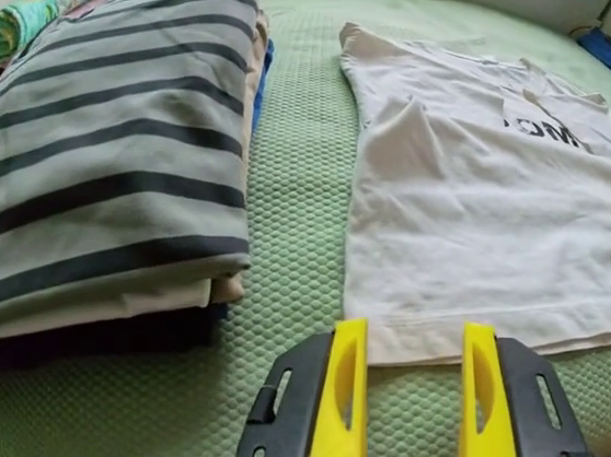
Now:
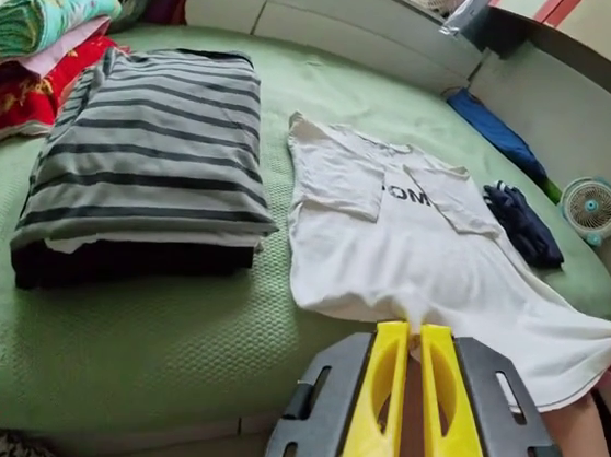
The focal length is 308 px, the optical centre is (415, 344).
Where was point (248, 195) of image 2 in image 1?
[165, 192]
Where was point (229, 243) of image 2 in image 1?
[138, 311]
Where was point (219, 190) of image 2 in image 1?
[99, 203]
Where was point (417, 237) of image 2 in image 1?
[574, 240]
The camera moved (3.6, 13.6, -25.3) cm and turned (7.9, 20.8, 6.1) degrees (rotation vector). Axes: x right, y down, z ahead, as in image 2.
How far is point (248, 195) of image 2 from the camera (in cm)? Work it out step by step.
Same point in image 1: (165, 192)
Lens distortion: too large to triangulate
Estimated depth ≈ 32.4 cm
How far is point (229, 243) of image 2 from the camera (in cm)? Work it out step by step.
Same point in image 1: (138, 311)
Lens distortion: too large to triangulate
Estimated depth ≈ 32.0 cm
